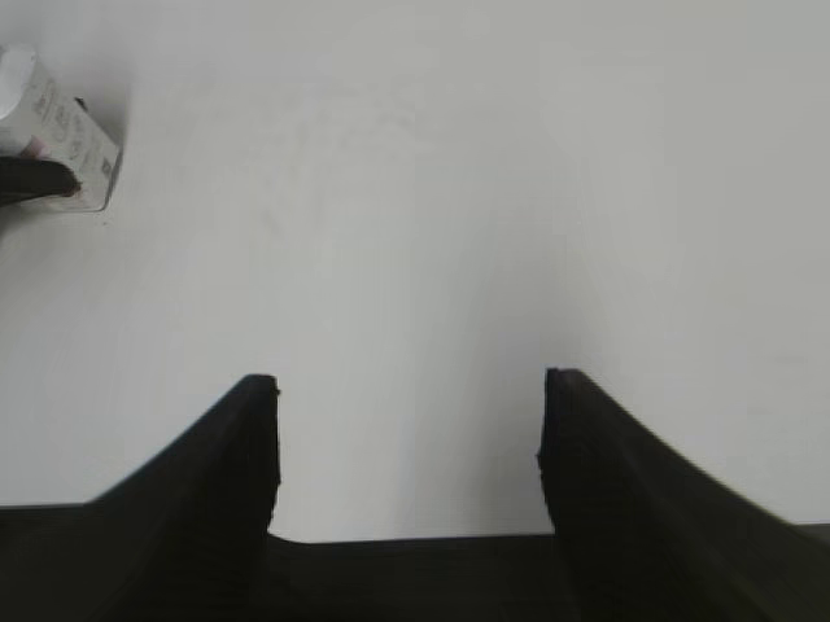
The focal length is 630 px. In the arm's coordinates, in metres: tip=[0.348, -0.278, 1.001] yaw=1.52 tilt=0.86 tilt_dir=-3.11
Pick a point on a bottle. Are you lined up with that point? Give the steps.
Bottle: at (44, 126)
Where the gripper would land, going straight down: (446, 519)
Offset right in the image ≈ -0.219 m
Offset up in the image ≈ 0.212 m
Image right, in the arm's axes = (cos(yaw), sin(yaw)) = (cos(1.52), sin(1.52)) = (0.051, 0.999)
Image up, in the arm's axes = (-sin(yaw), cos(yaw)) = (-0.999, 0.051)
Move = offset right * image right + offset up * image up = -0.219 * (0.051, 0.999) + 0.212 * (-0.999, 0.051) = (-0.223, -0.208) m
Target = tip + move = (0.348, -0.278) + (-0.223, -0.208) = (0.125, -0.486) m
Distance to move = sqrt((-0.223)^2 + (-0.208)^2) = 0.305 m
Lined up (within 0.02 m)? 0.305 >= 0.02, so no
